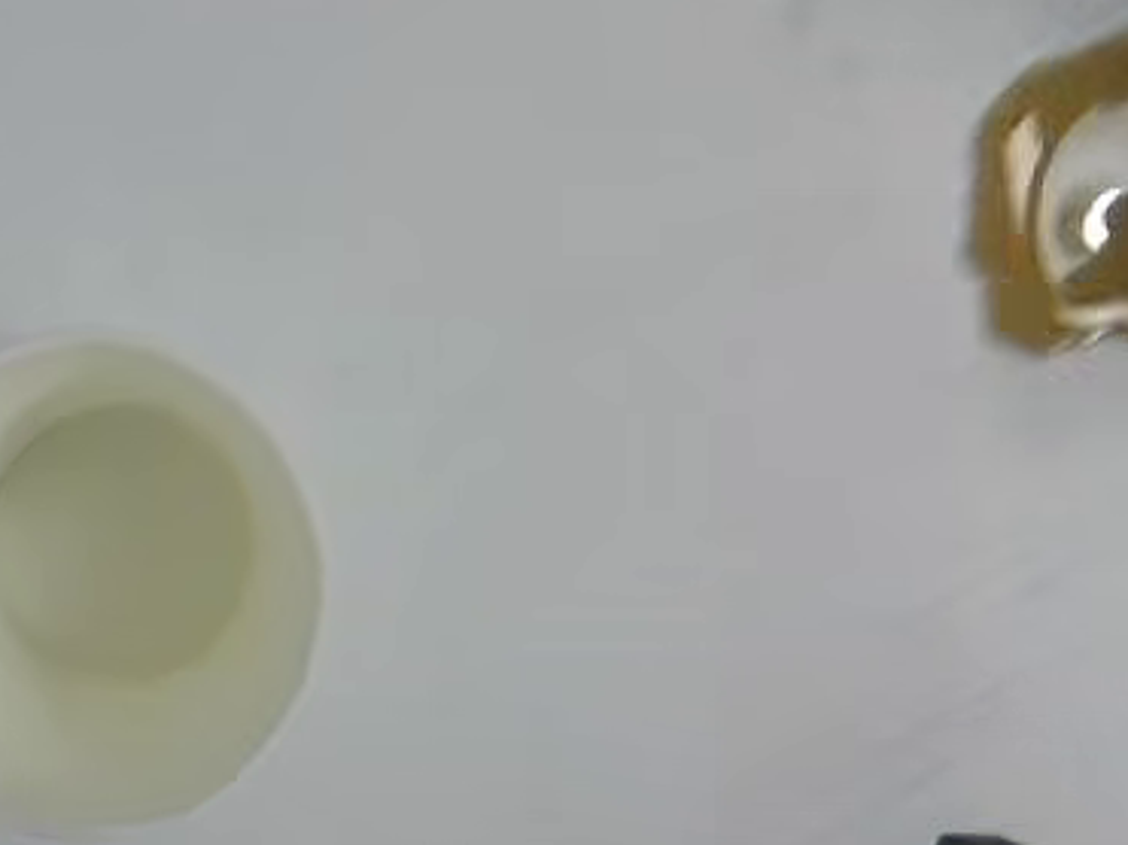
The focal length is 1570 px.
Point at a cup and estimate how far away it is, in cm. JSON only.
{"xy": [80, 560], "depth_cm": 31.7}
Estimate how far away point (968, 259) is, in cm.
34.3
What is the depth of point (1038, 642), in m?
0.354
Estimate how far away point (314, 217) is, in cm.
32.4
